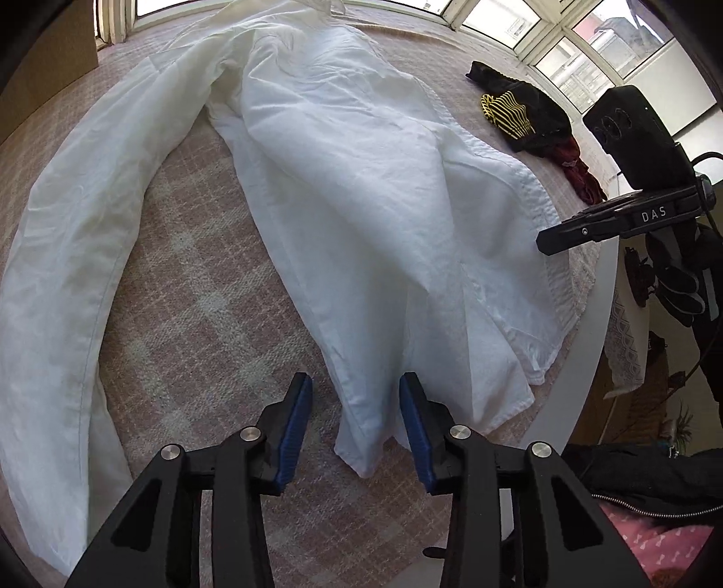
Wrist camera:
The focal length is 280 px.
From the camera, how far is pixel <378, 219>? 4.0in.
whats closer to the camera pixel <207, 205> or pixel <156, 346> Pixel <156, 346>.
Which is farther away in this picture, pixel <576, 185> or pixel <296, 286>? Pixel <576, 185>.
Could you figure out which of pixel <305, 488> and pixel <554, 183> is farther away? Pixel <554, 183>.
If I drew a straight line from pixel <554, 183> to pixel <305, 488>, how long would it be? 17.6in.
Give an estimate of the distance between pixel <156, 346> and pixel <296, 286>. 3.0in.
